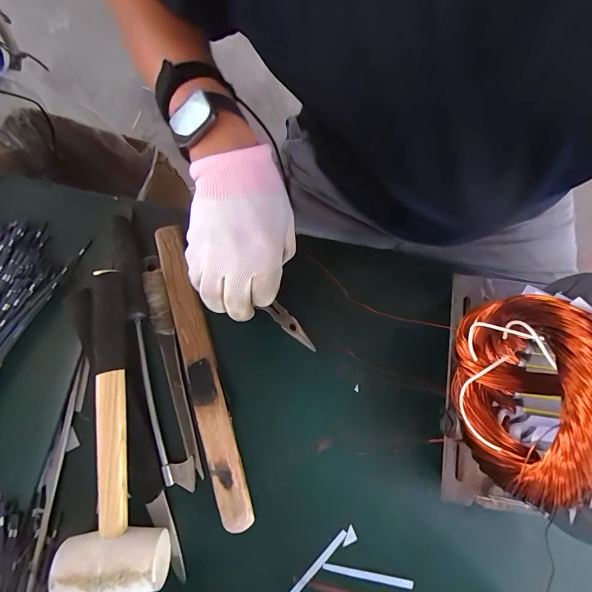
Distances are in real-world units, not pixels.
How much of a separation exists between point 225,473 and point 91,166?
85.6 centimetres

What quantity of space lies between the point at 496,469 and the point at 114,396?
0.955 feet

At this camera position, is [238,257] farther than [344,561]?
No

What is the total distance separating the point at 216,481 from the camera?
286 millimetres

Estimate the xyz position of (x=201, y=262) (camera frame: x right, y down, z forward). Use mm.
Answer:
(-79, -28, 278)

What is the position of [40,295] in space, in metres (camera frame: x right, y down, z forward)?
(-0.240, 0.000, 0.309)

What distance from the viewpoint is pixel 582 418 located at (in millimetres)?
160

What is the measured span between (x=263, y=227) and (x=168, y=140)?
1337 millimetres

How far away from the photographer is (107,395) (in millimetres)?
281

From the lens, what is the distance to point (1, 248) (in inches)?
12.34

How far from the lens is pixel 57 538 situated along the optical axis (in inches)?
11.52

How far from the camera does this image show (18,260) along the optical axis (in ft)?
1.012

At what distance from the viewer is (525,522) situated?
0.332 meters

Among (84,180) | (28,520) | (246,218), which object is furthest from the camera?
(84,180)

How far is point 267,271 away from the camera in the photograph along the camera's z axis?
0.894 ft

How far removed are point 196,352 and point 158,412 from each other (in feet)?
0.225

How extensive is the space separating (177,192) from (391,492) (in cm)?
75.5

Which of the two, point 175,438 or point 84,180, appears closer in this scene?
point 175,438

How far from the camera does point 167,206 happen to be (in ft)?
2.514

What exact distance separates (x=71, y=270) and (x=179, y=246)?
11.0 cm

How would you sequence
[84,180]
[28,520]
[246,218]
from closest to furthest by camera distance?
[246,218], [28,520], [84,180]

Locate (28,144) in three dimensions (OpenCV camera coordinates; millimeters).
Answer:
(-627, -356, 774)

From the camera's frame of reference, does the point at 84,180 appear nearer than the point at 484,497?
No
